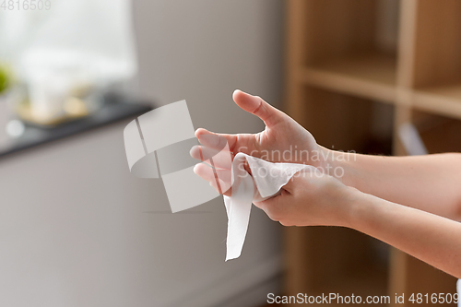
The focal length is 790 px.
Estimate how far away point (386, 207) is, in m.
0.99
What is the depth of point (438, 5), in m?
1.49
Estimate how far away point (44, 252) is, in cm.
145.4
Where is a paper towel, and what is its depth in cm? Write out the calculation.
Pixel: (253, 193)
Edges: (226, 260), (271, 162)
Span in pixels = sqrt((271 - 226)^2 + (260 - 162)^2) = 108 px
True span: about 14.0 cm
Distance from the camera = focal length * true span / span in pixels = 790 * 14.0 / 108 = 102.4 cm
